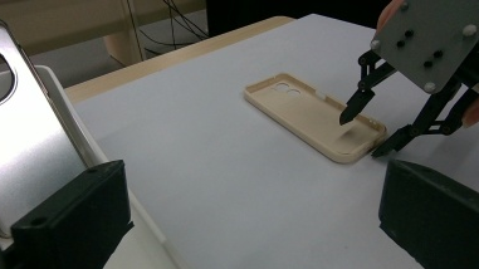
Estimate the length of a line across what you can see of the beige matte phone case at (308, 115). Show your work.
Physical size ~ 17.3 cm
Edges: (251, 85), (371, 149)
Size in the image = sqrt((371 - 251)**2 + (149 - 85)**2) = 136 px
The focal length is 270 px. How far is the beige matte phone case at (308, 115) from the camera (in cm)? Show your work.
Depth = focal length * physical size / size in the image = 270 * 17.3 / 136 = 34.3 cm
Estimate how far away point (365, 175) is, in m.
0.26
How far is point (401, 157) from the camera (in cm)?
27.9
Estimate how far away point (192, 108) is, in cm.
35.2
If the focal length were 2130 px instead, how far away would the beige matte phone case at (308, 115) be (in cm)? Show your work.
Depth = focal length * physical size / size in the image = 2130 * 17.3 / 136 = 270.9 cm
